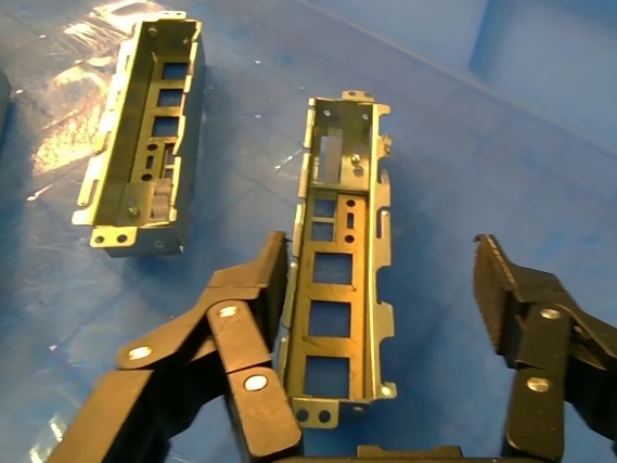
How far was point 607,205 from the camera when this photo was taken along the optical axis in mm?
236

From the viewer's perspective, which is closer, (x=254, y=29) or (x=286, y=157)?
(x=286, y=157)

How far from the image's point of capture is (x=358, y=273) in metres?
0.20

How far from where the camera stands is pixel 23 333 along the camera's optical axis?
207 millimetres

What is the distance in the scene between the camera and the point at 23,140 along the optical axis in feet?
0.89

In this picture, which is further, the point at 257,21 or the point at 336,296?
the point at 257,21

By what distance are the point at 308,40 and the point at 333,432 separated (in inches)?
9.64

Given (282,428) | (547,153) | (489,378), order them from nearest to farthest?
(282,428)
(489,378)
(547,153)

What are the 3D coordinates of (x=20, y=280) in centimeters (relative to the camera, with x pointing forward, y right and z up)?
(22.1, -12.6, -2.2)

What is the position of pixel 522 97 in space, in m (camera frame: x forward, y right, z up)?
(0.274, 0.129, 0.081)

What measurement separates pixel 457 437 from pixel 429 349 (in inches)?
1.42

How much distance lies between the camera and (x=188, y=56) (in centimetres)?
28.6

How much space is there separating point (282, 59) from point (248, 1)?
6.8 cm

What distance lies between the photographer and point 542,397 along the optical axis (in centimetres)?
8.4

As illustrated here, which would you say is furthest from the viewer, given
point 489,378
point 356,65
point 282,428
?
point 356,65

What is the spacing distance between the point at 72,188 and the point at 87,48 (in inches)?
4.54

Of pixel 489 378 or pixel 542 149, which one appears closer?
pixel 489 378

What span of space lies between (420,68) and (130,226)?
7.81 inches

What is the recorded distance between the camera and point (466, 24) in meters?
0.27

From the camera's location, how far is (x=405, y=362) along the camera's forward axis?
0.638ft

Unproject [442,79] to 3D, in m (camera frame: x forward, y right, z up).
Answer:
(0.293, 0.086, 0.096)

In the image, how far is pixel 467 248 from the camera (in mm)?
225

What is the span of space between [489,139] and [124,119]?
195 millimetres
